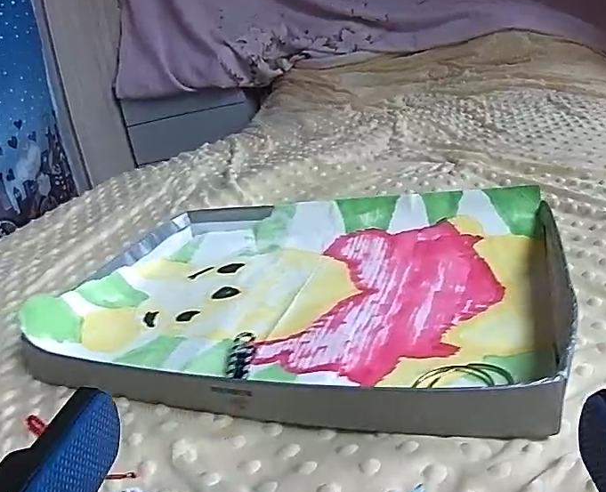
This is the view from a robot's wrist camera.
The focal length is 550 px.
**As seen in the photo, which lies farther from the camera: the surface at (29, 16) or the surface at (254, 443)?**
The surface at (29, 16).

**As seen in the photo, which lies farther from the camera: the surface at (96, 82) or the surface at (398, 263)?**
The surface at (96, 82).

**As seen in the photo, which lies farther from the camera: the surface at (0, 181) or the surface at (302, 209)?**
The surface at (0, 181).

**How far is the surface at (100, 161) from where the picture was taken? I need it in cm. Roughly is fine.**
153 cm.

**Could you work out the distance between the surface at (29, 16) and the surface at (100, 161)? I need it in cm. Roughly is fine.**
49 cm.

